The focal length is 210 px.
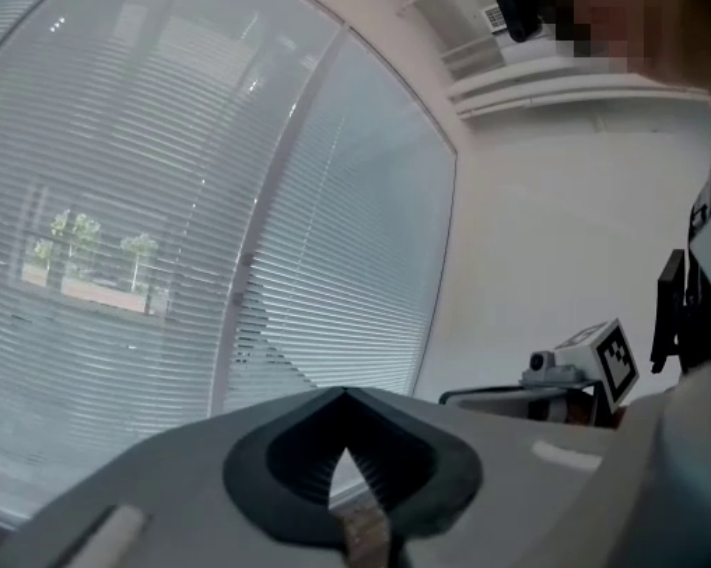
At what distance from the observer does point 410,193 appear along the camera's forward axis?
1.006 metres

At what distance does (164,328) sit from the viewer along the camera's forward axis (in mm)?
396

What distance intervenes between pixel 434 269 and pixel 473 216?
504 millimetres

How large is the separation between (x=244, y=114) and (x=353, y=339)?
857 mm

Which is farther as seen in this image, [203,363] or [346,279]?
[346,279]

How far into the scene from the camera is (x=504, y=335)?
41.90 inches

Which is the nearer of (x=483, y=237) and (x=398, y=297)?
(x=398, y=297)

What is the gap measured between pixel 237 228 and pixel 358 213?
454 millimetres

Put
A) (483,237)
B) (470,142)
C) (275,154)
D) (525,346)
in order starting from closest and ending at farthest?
(275,154) < (525,346) < (483,237) < (470,142)

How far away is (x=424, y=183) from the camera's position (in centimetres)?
109.2

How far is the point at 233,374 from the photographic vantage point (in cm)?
51.5

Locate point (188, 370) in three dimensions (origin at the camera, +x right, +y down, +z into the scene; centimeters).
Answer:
(-43.1, 22.7, 43.4)

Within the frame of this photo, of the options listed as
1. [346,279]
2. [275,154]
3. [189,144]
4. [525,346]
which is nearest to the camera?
[189,144]

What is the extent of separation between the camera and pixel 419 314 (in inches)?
45.12

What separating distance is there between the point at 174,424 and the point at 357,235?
858mm

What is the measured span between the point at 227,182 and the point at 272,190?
5.00 inches

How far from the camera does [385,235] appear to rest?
35.50 inches

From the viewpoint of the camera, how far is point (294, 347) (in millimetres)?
651

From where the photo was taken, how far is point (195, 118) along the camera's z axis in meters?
0.377

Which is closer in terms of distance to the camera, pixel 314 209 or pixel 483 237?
pixel 314 209

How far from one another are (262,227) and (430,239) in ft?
3.041

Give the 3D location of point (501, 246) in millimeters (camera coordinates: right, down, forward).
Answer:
(916, -229, 1181)

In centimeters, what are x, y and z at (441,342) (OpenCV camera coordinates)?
(52.1, 35.0, 121.7)
